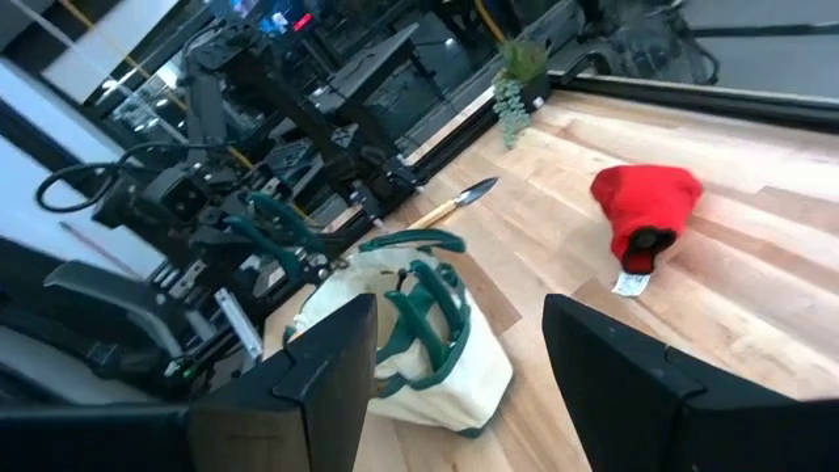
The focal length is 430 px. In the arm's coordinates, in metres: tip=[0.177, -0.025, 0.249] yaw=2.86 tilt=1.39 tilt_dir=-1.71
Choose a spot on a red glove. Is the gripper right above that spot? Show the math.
Red glove: at (645, 194)
Where the gripper would land: below the image
Offset right in the image: about 0.085 m
Offset up in the image: about 0.267 m
Image right, in the arm's axes = (cos(yaw), sin(yaw)) = (cos(2.86), sin(2.86)) = (-0.961, 0.278)
Image up, in the arm's axes = (-sin(yaw), cos(yaw)) = (-0.278, -0.961)
Move = offset right * image right + offset up * image up = 0.085 * (-0.961, 0.278) + 0.267 * (-0.278, -0.961) = (-0.156, -0.233) m
Target = tip + move = (0.177, -0.025) + (-0.156, -0.233) = (0.021, -0.258) m
Distance to move = sqrt((-0.156)^2 + (-0.233)^2) = 0.280 m
Lined up (within 0.02 m)? 0.280 >= 0.02, so no
